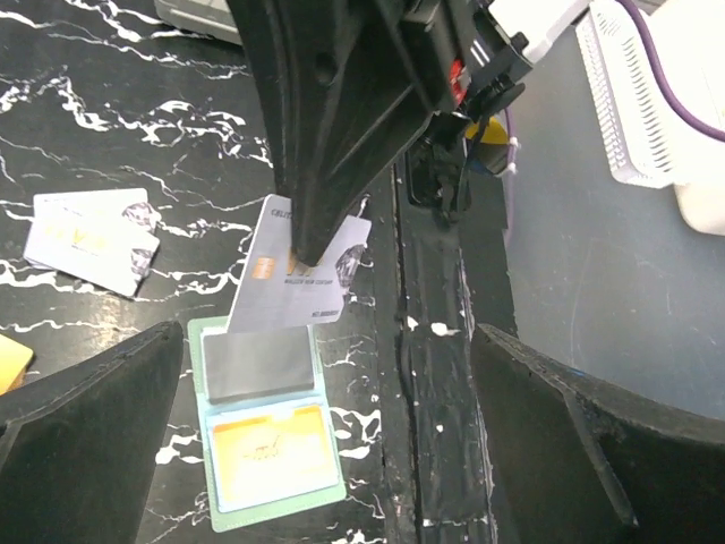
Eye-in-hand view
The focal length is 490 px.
> how far away is the spot at [317, 186] from the camera in this shot
[inches] Reply in plain English.
The image puts the spot at [317, 186] at a depth of 7.1 inches.
> how far away is the spot at [221, 129] from the camera in this shot
[inches] Reply in plain English.
The image puts the spot at [221, 129] at a depth of 18.2 inches.
> how far away is the spot at [434, 192] from the camera in this shot
[inches] Reply in plain English.
The image puts the spot at [434, 192] at a depth of 20.4 inches.
> how far away is the spot at [75, 163] from the camera in this shot
[inches] Reply in plain English.
The image puts the spot at [75, 163] at a depth of 15.8 inches.
> how far away is the spot at [324, 90] from the camera in this shot
[inches] Reply in plain English.
The image puts the spot at [324, 90] at a depth of 6.1 inches.
